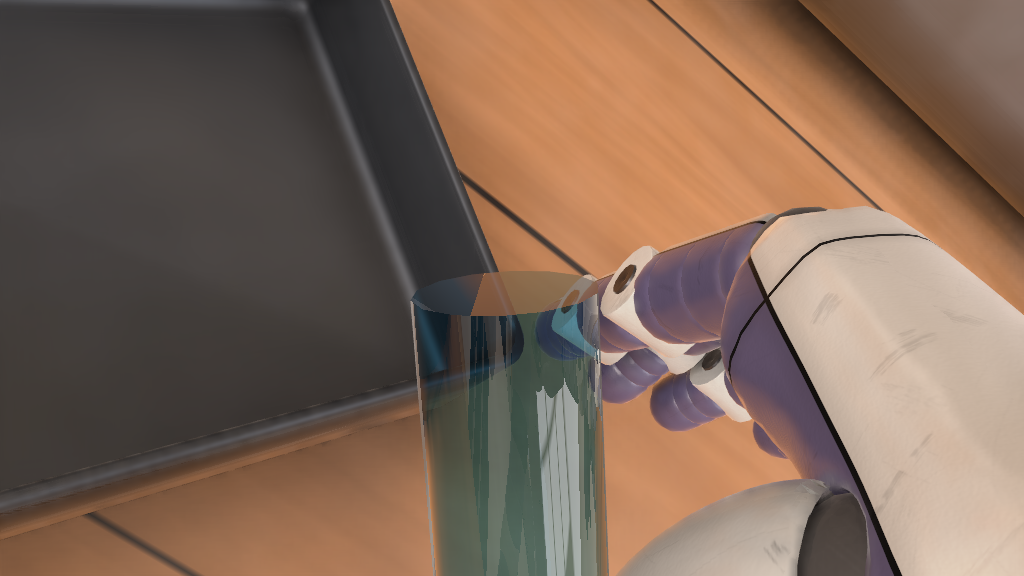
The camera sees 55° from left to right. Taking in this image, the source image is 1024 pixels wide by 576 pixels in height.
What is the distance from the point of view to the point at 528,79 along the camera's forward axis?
0.308 metres

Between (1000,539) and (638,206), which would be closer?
(1000,539)

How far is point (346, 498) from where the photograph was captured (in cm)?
21.8

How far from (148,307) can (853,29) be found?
0.310 metres

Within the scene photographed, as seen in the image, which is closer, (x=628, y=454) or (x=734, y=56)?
(x=628, y=454)

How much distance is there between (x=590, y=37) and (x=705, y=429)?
139mm

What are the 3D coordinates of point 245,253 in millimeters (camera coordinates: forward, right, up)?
(225, -61, 8)

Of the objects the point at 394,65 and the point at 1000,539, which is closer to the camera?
the point at 1000,539

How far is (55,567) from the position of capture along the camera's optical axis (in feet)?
0.593

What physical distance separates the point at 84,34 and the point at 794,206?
0.815 ft

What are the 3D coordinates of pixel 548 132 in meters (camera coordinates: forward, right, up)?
(0.304, 0.011, 0.048)

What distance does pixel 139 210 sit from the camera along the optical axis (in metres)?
0.214

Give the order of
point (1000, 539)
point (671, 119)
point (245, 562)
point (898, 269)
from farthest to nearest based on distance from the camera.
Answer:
point (671, 119) > point (245, 562) > point (898, 269) > point (1000, 539)

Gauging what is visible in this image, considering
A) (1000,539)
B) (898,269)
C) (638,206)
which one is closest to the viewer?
(1000,539)

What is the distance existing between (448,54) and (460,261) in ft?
0.295

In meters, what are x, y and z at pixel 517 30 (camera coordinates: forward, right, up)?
(0.314, 0.002, 0.083)

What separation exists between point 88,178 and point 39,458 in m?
0.062

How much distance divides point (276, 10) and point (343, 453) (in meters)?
0.119

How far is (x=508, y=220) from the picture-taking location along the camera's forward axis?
0.279 m

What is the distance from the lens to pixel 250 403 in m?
0.211

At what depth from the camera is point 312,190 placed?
242 millimetres

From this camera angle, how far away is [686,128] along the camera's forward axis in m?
0.345

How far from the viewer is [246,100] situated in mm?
242
